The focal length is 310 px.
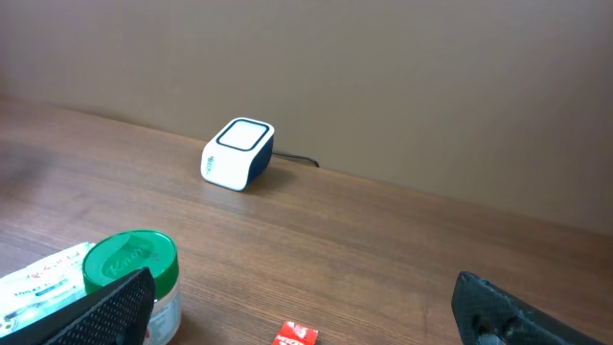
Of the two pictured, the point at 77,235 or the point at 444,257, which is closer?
the point at 77,235

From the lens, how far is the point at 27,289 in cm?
25.7

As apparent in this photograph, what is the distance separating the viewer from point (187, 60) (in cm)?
64.0

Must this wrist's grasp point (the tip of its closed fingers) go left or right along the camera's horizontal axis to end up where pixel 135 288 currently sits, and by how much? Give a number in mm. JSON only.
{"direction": "left", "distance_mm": 46}

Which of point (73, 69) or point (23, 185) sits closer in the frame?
point (23, 185)

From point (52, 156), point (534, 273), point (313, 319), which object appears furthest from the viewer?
point (52, 156)

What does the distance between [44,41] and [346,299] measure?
33.95 inches

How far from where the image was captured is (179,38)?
62.5 centimetres

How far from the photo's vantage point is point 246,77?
622 mm

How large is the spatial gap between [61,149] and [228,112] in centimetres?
31.3

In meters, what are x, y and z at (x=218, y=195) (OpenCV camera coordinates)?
(-0.136, 0.039, 0.497)

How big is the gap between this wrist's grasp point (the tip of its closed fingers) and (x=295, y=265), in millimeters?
295

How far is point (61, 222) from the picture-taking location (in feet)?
1.27

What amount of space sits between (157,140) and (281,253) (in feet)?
1.40

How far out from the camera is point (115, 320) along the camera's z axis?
0.08 metres

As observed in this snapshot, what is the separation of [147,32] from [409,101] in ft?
1.79

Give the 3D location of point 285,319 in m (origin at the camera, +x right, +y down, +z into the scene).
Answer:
(-0.018, 0.147, 0.306)

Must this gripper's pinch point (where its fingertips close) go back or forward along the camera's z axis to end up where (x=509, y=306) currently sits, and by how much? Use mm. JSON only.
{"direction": "back", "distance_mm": 24}

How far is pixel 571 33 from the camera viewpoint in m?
0.46

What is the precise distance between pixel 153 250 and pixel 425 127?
0.49m

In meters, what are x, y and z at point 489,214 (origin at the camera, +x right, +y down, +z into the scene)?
(0.346, 0.079, 0.573)

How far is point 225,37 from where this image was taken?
0.60 metres

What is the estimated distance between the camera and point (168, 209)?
1.462 feet

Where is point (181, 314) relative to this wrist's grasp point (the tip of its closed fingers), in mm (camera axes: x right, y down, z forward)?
(-116, 102, 200)

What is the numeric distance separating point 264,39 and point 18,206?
1.500 ft

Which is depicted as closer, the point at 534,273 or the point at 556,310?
the point at 556,310

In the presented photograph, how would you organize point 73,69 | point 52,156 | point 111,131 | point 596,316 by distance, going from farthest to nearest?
point 73,69 → point 111,131 → point 52,156 → point 596,316
